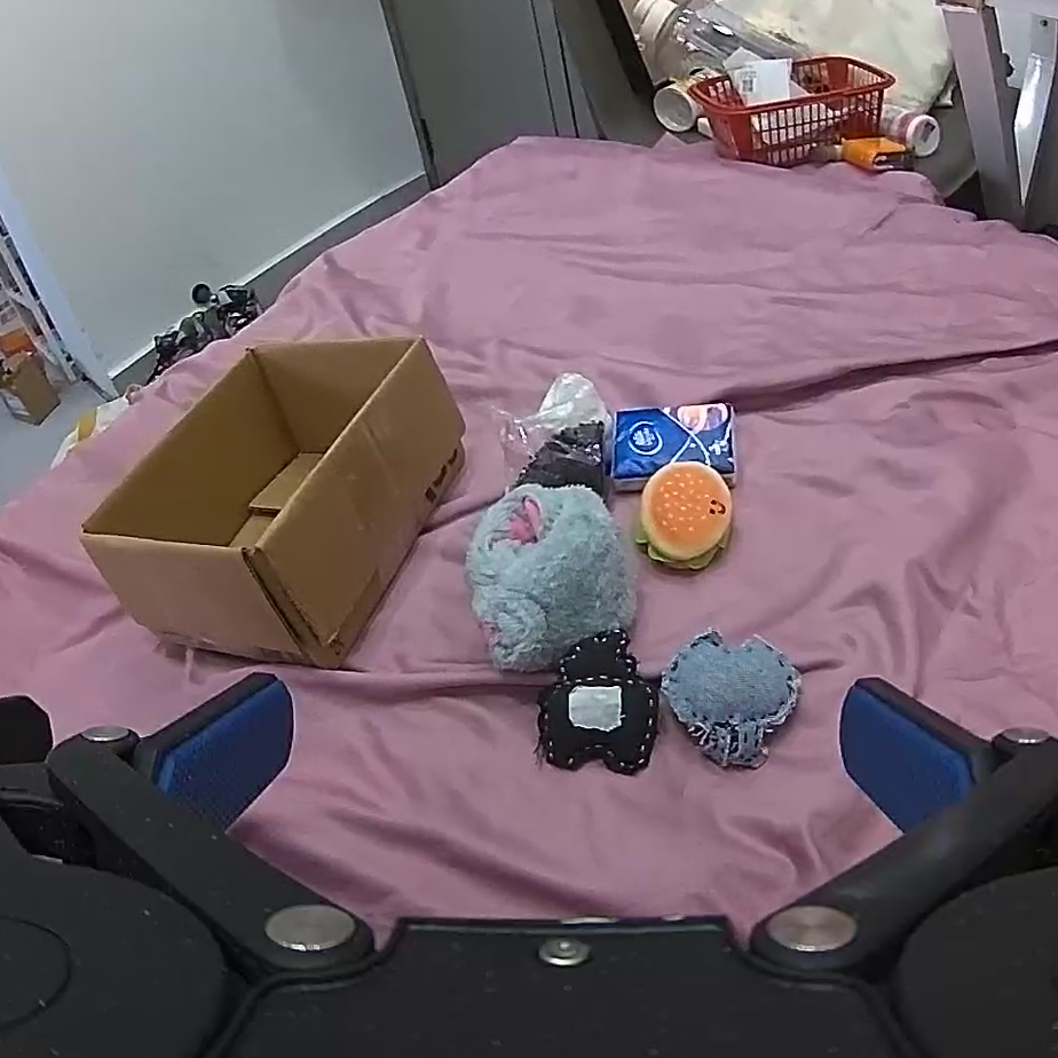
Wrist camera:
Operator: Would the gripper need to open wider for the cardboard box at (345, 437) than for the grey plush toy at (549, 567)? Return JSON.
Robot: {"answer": "yes"}
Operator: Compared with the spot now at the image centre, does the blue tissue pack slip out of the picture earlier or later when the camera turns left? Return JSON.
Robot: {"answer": "earlier"}
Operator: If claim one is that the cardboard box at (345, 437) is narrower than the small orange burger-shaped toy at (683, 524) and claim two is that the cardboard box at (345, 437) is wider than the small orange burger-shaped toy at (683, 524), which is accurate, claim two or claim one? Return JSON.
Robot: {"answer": "claim two"}
